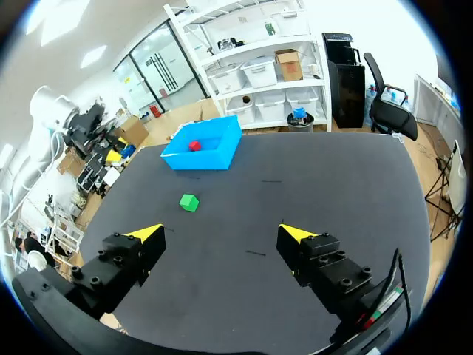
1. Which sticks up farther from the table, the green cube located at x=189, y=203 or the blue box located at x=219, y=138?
the blue box
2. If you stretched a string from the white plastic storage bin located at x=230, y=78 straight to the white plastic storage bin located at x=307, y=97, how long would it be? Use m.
0.762 meters
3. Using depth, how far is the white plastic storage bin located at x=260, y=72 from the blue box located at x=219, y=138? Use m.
0.959 meters
